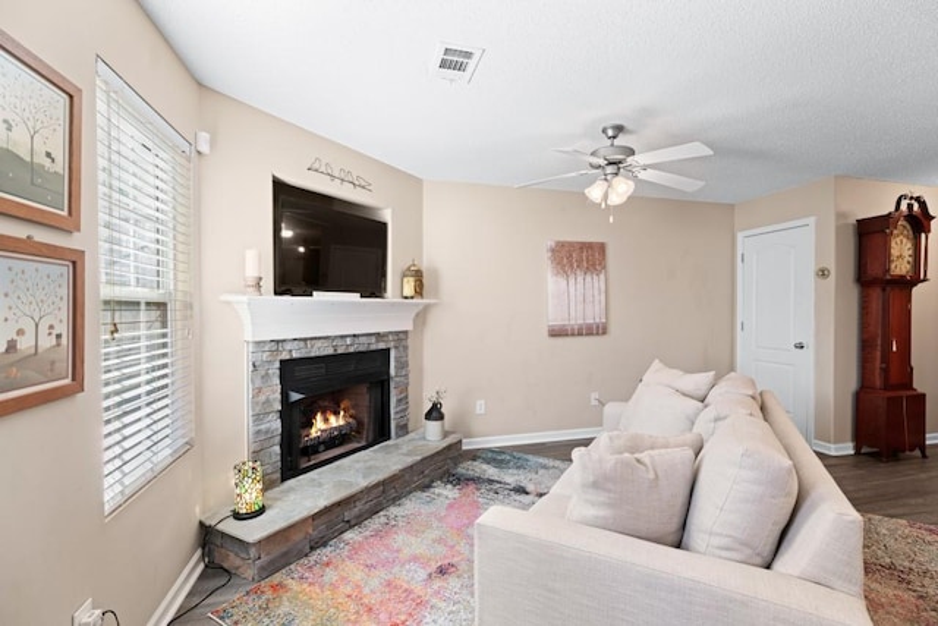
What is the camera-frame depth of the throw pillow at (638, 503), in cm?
133.6
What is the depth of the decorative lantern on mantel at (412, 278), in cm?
366.0
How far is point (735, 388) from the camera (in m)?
2.271
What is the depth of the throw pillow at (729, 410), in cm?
186.7
